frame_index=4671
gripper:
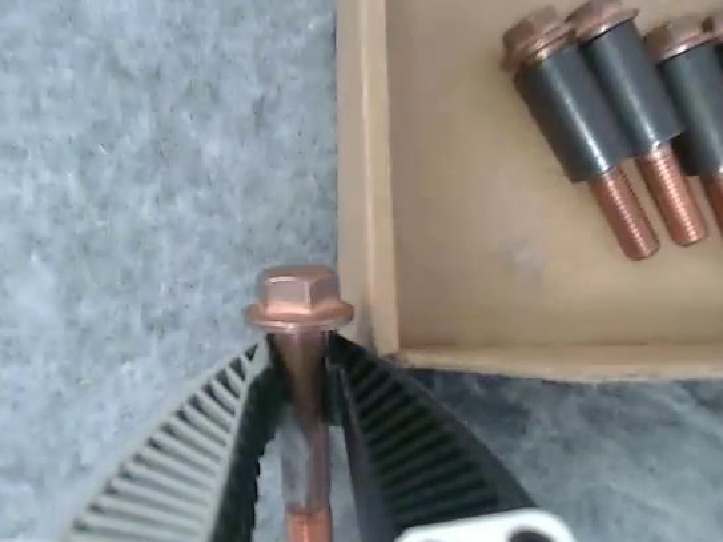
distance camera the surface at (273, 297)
11.5 cm

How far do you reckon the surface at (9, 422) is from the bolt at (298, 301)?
8.6 cm

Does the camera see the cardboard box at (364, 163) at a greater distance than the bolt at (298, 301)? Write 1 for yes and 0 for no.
1

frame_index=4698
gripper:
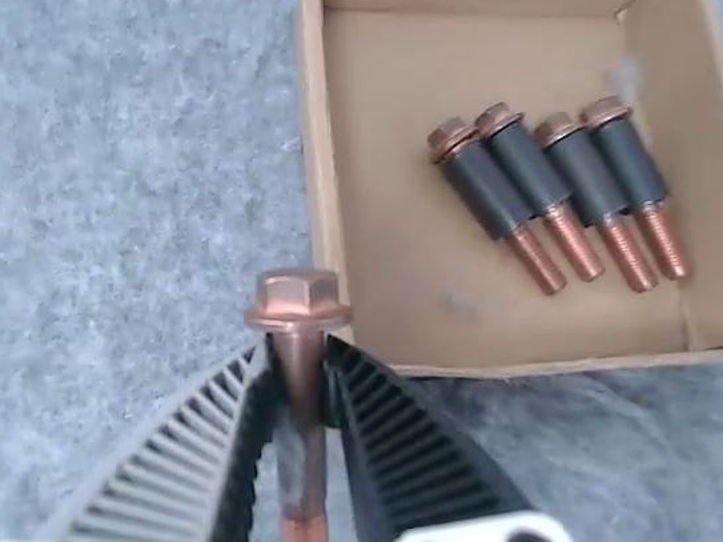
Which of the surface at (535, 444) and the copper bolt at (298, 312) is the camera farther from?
the surface at (535, 444)

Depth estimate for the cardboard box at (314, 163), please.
20.0 cm

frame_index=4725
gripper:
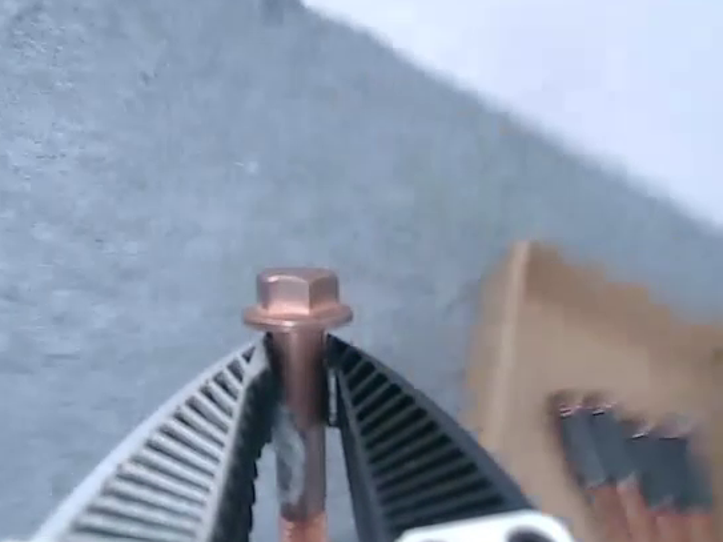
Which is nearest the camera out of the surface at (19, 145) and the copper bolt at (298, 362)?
the copper bolt at (298, 362)

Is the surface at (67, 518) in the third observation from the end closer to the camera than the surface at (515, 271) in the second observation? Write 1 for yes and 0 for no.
1

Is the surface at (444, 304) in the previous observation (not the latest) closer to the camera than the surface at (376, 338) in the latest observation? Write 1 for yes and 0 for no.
1

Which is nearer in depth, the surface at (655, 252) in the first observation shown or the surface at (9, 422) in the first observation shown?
the surface at (9, 422) in the first observation shown

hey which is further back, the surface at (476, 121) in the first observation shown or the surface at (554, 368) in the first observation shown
the surface at (476, 121) in the first observation shown

